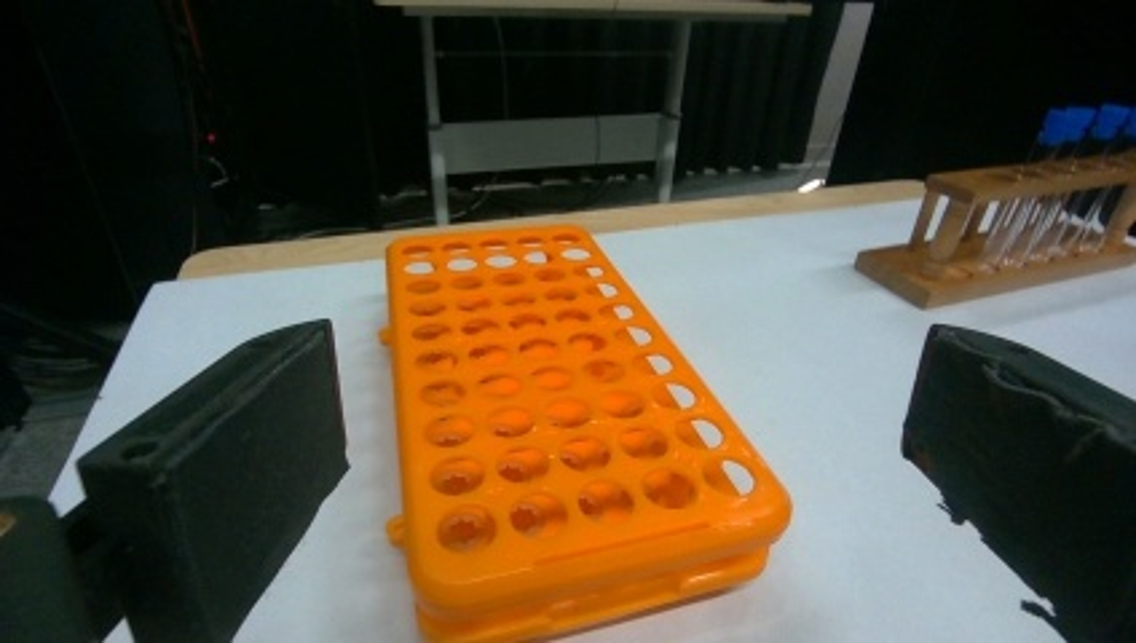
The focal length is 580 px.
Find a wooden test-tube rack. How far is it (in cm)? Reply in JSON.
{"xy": [933, 271], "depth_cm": 40.7}
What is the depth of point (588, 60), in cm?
202.7
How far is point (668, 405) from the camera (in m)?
0.24
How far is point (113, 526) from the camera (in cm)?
5.7
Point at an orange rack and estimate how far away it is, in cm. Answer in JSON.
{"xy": [598, 499], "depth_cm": 19.7}
